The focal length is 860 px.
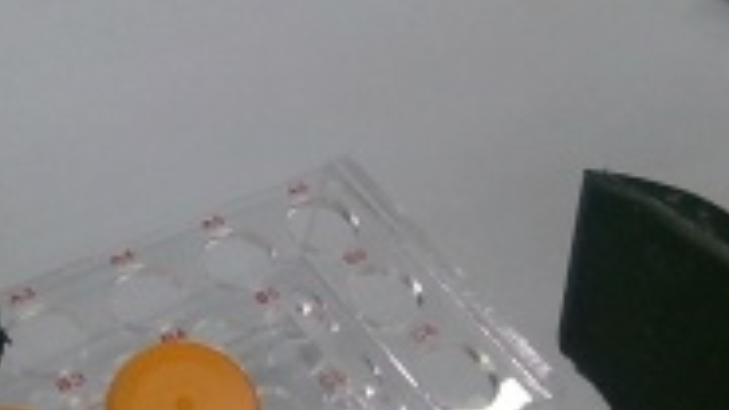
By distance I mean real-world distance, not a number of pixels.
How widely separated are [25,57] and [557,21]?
246mm

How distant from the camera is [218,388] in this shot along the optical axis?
0.370 ft

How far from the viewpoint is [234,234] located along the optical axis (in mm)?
201

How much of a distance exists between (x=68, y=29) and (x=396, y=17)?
0.148m

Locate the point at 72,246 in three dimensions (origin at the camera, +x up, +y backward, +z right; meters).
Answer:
(-0.014, -0.272, -0.096)

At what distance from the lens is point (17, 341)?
167 mm

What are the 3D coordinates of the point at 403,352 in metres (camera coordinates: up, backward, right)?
(-0.032, -0.190, 0.008)

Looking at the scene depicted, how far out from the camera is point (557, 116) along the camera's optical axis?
14.83 inches

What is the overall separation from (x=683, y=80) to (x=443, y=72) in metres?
0.111

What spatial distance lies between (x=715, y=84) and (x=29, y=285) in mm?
336

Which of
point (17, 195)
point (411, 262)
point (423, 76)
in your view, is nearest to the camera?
point (411, 262)

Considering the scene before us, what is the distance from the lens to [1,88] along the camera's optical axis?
31.4 cm

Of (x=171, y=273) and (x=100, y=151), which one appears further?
(x=100, y=151)

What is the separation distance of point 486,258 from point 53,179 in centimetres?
15.5

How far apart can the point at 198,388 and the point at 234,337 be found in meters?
0.070

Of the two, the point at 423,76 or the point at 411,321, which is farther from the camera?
the point at 423,76

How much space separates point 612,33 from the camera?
430 mm

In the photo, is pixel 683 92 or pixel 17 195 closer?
pixel 17 195

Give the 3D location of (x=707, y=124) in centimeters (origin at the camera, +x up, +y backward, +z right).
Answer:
(3.4, -39.4, 14.0)

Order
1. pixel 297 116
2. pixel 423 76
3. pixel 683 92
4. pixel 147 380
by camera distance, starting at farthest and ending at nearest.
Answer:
1. pixel 683 92
2. pixel 423 76
3. pixel 297 116
4. pixel 147 380

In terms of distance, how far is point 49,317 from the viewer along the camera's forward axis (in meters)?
0.173

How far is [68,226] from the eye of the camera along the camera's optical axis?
0.907 ft

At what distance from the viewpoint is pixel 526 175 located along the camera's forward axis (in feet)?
1.137
